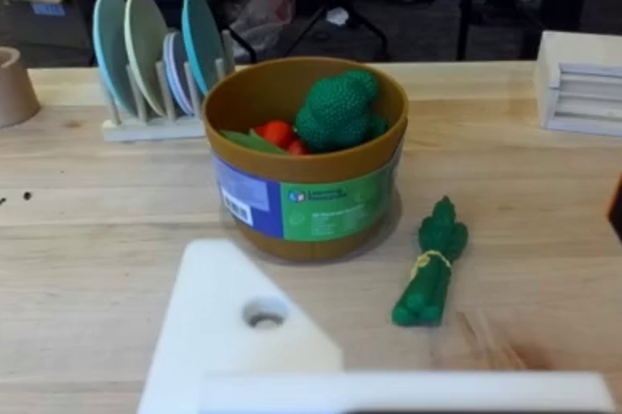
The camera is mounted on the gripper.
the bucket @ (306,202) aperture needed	116 millimetres
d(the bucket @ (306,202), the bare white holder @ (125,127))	253 millimetres
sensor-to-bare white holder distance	535 millimetres
